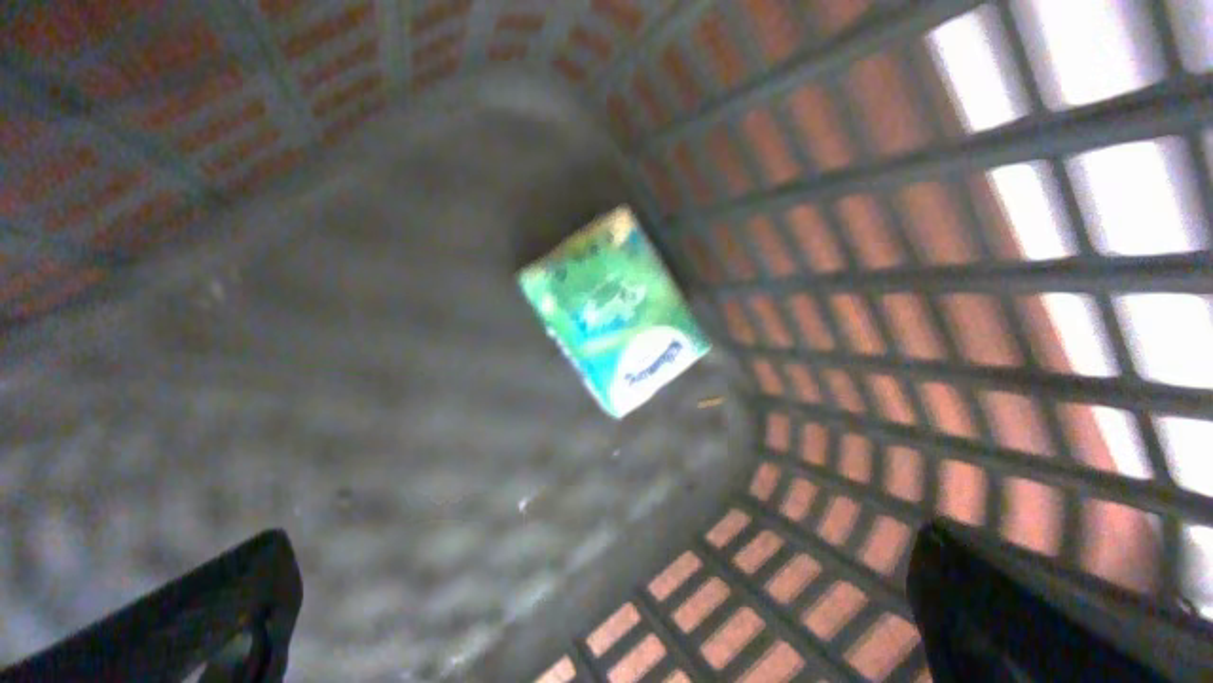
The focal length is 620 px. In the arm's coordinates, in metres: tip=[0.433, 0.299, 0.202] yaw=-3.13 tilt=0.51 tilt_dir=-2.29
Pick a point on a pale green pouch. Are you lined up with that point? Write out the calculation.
Pale green pouch: at (599, 291)
Going straight down, the gripper lands at: (458, 385)
Gap right in the image ~ 0.056 m
Gap up in the image ~ 0.041 m
Image right, in the arm's axes = (cos(yaw), sin(yaw)) = (cos(-3.13), sin(-3.13)) = (-1.000, -0.012)
Image up, in the arm's axes = (-sin(yaw), cos(yaw)) = (0.012, -1.000)
Move = gap right * image right + gap up * image up = 0.056 * (-1.000, -0.012) + 0.041 * (0.012, -1.000) = (-0.056, -0.042) m
Target = tip + move = (0.433, 0.299) + (-0.056, -0.042) = (0.377, 0.257) m
Distance to move = sqrt((-0.056)**2 + (-0.042)**2) = 0.070 m
Lined up (within 0.02 m)? 0.070 >= 0.02, so no
